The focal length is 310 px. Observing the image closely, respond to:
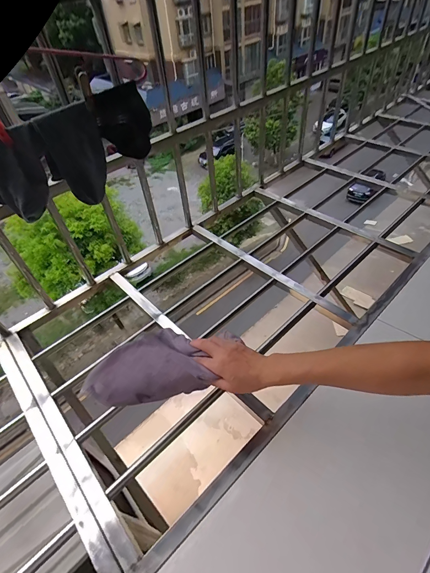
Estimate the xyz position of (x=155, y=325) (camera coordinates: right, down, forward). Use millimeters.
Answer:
(-138, 91, 716)

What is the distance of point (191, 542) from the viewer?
16.45 inches

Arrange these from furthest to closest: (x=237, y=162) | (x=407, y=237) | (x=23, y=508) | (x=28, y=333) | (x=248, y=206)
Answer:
(x=407, y=237) → (x=248, y=206) → (x=237, y=162) → (x=28, y=333) → (x=23, y=508)

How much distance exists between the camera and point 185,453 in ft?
4.932

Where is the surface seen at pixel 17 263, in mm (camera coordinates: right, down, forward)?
(-416, -48, 647)

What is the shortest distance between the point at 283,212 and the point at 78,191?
691 mm

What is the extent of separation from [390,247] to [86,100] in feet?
2.489

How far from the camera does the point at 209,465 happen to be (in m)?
1.469

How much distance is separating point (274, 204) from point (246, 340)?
4.035ft

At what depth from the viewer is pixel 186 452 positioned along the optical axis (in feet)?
4.937

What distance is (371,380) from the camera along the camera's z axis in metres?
0.367

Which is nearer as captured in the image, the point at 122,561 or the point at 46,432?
the point at 122,561

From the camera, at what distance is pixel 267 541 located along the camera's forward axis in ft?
1.412

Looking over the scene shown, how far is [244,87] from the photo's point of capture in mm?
900

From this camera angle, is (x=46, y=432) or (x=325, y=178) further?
(x=325, y=178)

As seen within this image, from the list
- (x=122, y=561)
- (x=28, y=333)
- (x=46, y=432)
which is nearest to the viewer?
(x=122, y=561)

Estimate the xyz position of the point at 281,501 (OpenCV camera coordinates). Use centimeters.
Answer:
(9.9, 32.1, 45.9)

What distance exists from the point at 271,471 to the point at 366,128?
4.619ft

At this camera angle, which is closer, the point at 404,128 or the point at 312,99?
the point at 312,99

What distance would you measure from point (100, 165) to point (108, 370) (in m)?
0.330

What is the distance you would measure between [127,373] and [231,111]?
0.765 m

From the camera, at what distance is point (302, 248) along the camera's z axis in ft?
3.499

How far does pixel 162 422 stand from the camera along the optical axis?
5.281 ft
